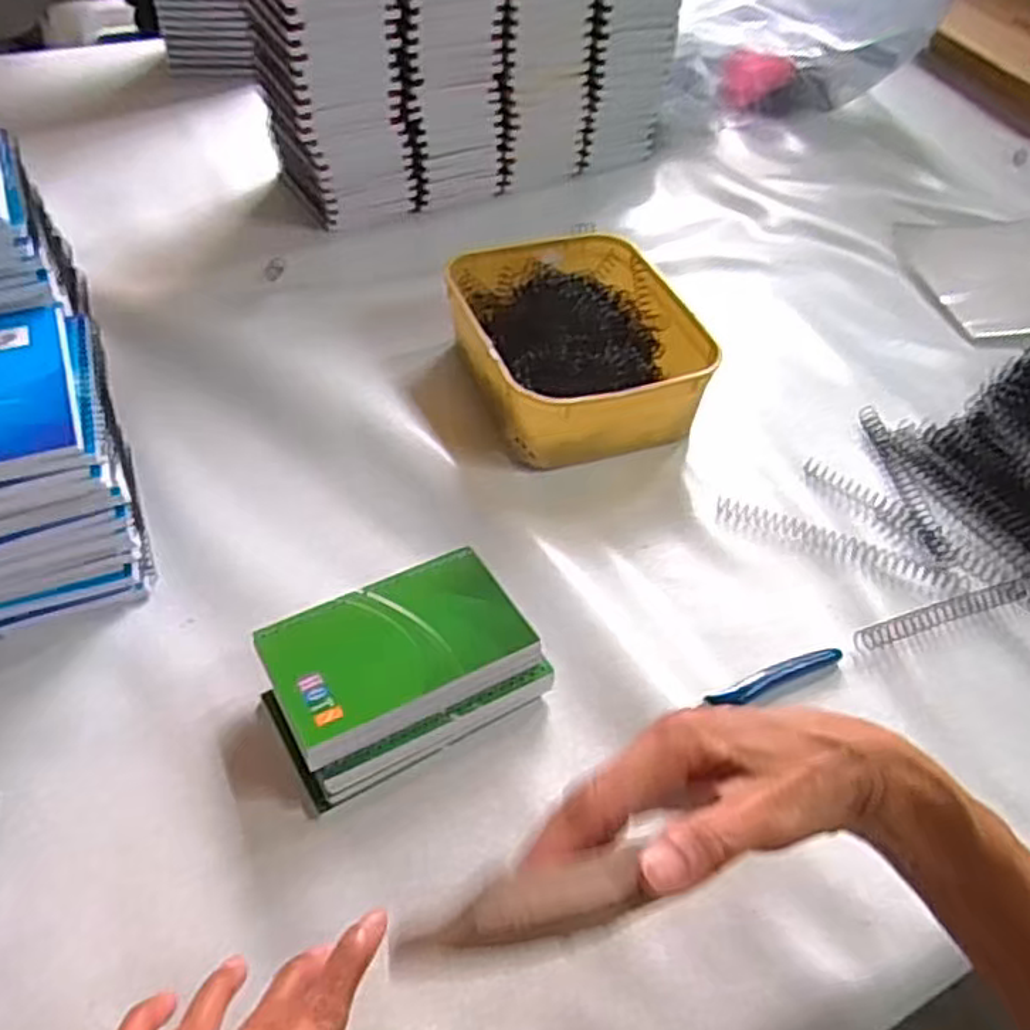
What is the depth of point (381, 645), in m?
0.444
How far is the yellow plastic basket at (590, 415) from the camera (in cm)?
63.8
